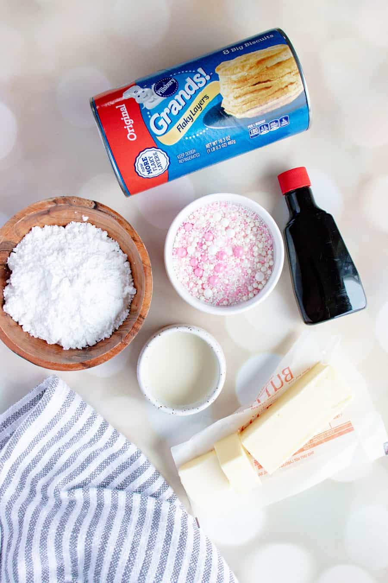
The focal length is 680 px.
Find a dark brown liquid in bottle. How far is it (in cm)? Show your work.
Position in the image: (319, 262)
Endpoints: (297, 189), (336, 317)
Size in pixels = √((336 − 297)² + (317 − 189)²) = 134 px
Actual size ≈ 9.9 cm
Distance from the camera = focal length × actual size / size in pixels = 680 × 9.9 / 134 = 50.2 cm
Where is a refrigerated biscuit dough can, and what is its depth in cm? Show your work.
Position in the image: (203, 111)
Endpoints: (106, 147), (301, 72)
Size in pixels = √((301 − 106)² + (147 − 72)²) = 209 px
Actual size ≈ 14.0 cm
Distance from the camera = focal length × actual size / size in pixels = 680 × 14.0 / 209 = 45.6 cm
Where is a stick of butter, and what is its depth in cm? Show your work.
Position in the image: (295, 416)
Endpoints: (253, 456), (337, 378)
Size in pixels = √((337 − 253)² + (456 − 378)²) = 115 px
Actual size ≈ 8.6 cm
Distance from the camera = focal length × actual size / size in pixels = 680 × 8.6 / 115 = 50.9 cm
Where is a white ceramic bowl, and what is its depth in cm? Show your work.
Position in the image: (276, 254)
Endpoints: (212, 312), (236, 194)
Size in pixels = √((236 − 212)² + (312 − 194)²) = 120 px
Actual size ≈ 8.6 cm
Distance from the camera = focal length × actual size / size in pixels = 680 × 8.6 / 120 = 48.7 cm
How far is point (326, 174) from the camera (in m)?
0.525
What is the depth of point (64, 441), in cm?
51.6
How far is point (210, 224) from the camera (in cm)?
49.4
